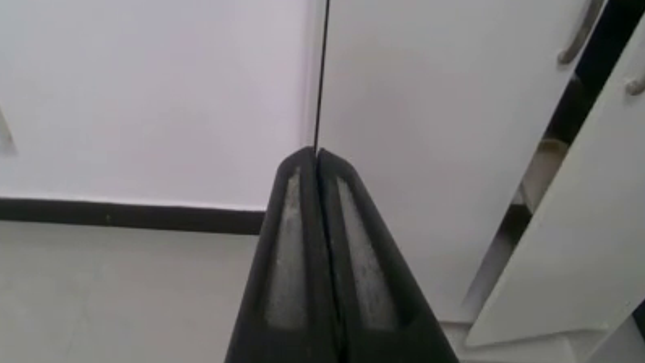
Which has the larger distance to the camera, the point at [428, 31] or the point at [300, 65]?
the point at [300, 65]
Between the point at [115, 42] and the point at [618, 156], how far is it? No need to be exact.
627 mm
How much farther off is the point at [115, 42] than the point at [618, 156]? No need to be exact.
165 mm
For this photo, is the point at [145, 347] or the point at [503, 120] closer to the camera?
the point at [503, 120]
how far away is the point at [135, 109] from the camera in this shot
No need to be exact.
800 mm
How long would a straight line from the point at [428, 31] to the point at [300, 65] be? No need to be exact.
339 mm
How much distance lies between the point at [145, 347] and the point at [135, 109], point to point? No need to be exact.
383 mm
